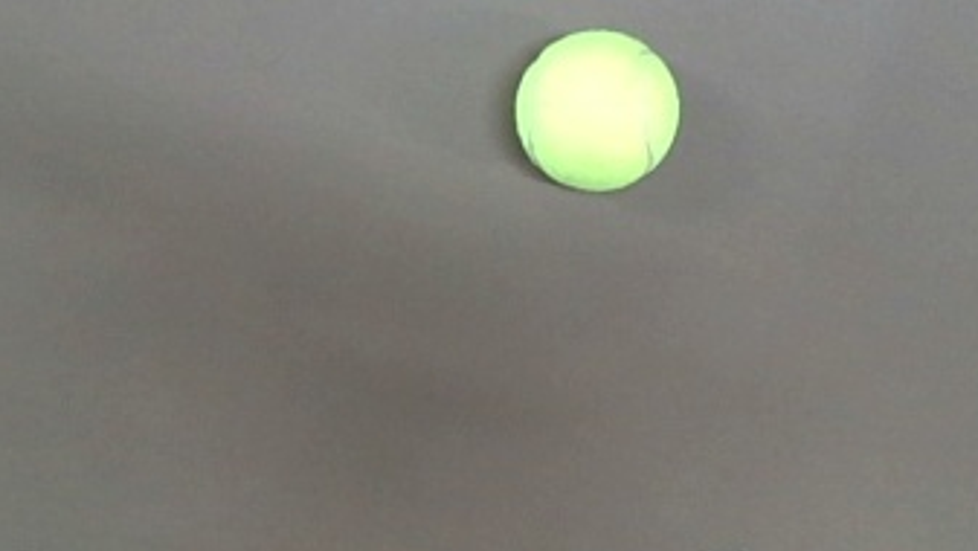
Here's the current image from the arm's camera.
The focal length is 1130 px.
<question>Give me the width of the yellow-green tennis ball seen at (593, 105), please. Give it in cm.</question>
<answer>6.4</answer>
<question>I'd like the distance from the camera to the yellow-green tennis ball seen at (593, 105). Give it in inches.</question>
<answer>17.4</answer>
